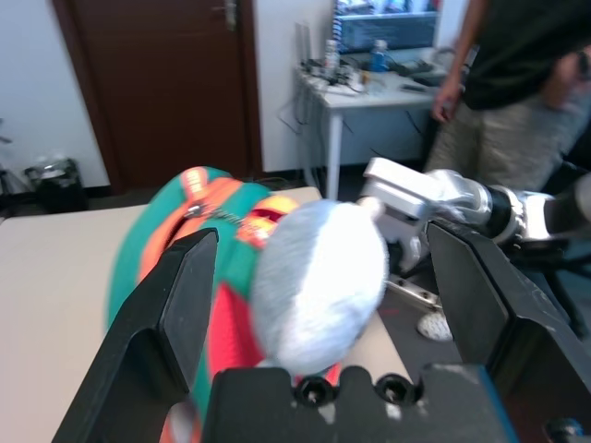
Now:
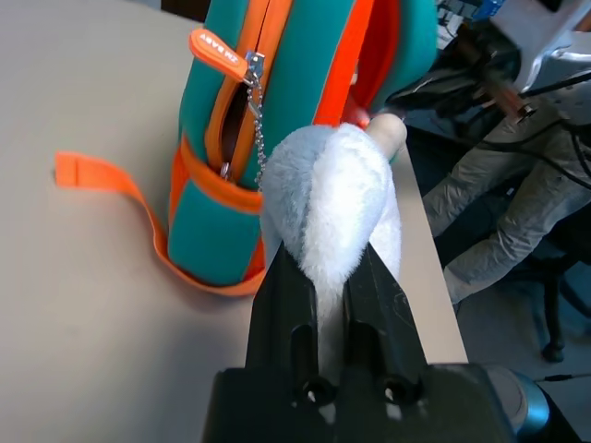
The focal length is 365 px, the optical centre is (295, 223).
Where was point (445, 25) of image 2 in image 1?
[347, 84]
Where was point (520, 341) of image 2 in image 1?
hidden
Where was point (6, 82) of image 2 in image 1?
out of view
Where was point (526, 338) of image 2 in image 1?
hidden
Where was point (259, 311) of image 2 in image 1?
on the gripper
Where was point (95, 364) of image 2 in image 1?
out of view
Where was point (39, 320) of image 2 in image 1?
out of view
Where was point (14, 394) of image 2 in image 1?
out of view
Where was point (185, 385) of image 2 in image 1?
out of view
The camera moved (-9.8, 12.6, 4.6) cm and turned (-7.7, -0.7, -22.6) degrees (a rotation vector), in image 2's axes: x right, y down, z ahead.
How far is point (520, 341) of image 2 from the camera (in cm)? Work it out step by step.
Same point in image 1: hidden, so can't triangulate
Depth ≈ 153.3 cm
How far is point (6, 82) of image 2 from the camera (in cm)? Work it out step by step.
Same point in image 1: out of view, so can't triangulate
Depth ≈ 36.0 cm
